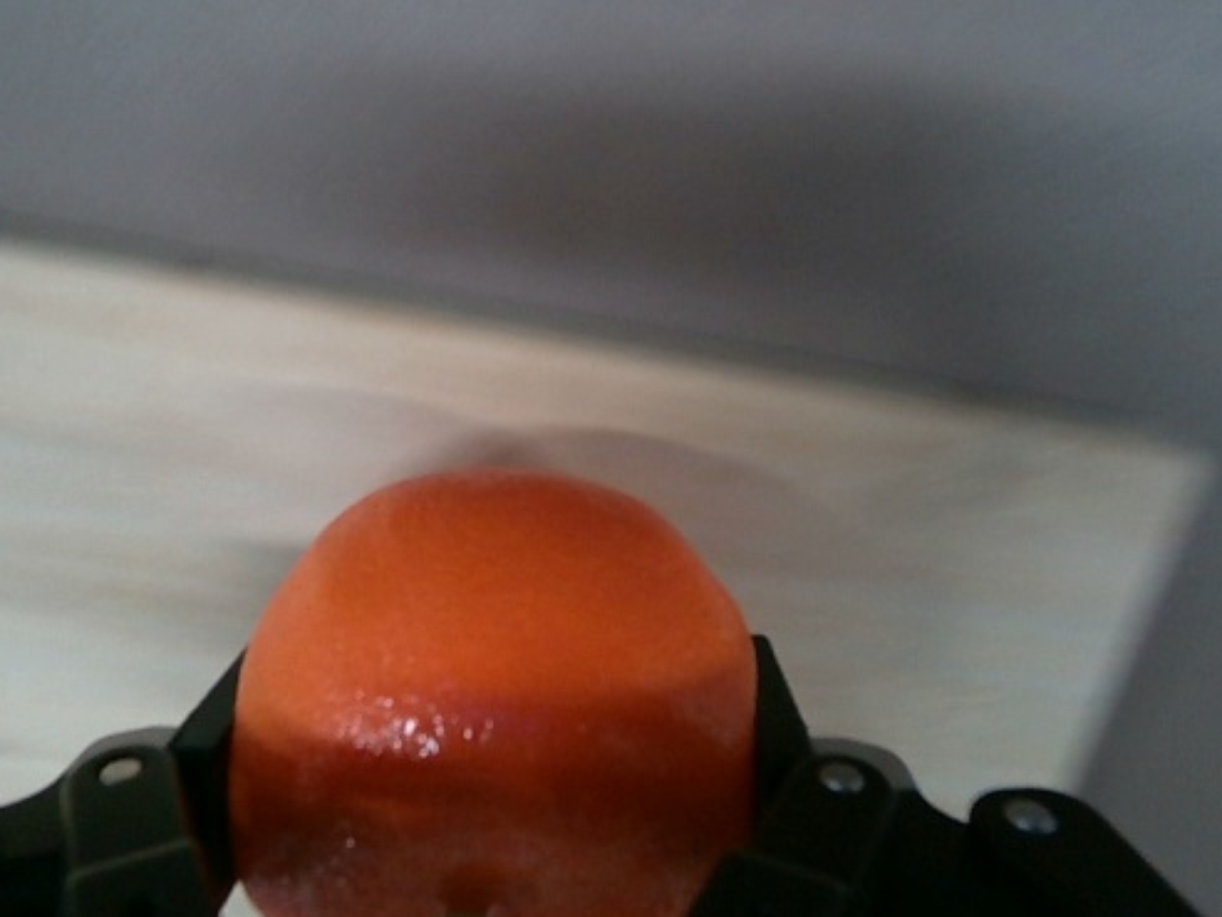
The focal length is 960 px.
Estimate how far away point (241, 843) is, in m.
0.11
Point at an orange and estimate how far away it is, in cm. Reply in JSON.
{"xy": [501, 677], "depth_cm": 10.8}
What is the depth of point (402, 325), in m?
0.17
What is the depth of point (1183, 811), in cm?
21.4
